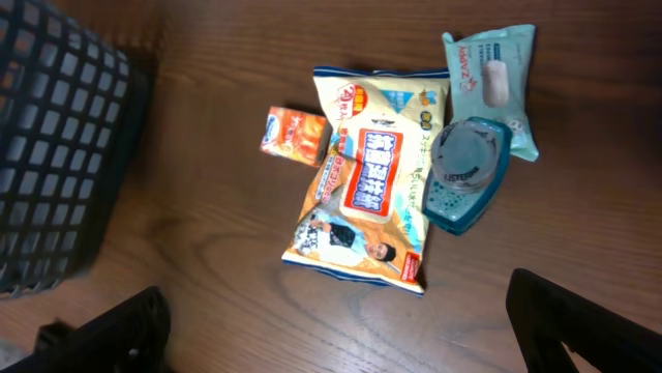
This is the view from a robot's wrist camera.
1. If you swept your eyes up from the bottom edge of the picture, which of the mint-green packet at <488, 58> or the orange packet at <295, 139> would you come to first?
the orange packet
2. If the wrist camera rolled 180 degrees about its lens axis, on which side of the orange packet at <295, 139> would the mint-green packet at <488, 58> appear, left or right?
left
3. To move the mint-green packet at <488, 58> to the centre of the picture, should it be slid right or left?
left
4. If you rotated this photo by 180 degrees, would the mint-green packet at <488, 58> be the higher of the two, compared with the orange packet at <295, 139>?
no
